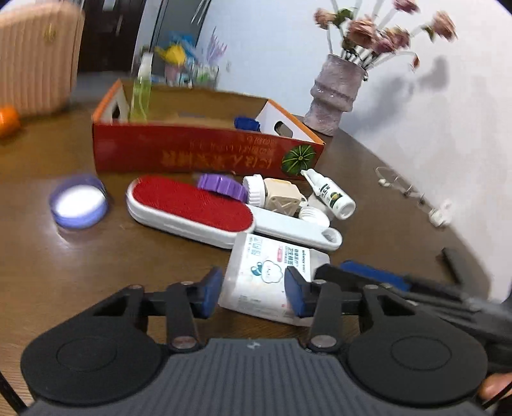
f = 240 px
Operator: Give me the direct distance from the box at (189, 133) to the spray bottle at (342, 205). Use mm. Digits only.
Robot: 199
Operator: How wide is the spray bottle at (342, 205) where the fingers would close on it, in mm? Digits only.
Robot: 28
